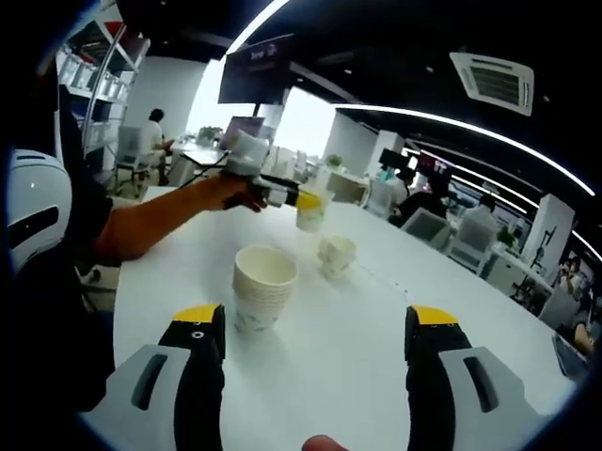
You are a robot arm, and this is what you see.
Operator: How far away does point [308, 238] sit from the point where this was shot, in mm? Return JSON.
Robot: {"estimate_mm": 615}
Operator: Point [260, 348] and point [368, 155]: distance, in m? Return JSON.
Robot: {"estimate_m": 7.712}
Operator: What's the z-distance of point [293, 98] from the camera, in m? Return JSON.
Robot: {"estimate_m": 4.866}
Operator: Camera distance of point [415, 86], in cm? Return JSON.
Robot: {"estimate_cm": 271.1}
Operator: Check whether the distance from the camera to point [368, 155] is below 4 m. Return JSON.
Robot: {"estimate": false}
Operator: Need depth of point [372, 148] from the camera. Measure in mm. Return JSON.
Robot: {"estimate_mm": 7149}
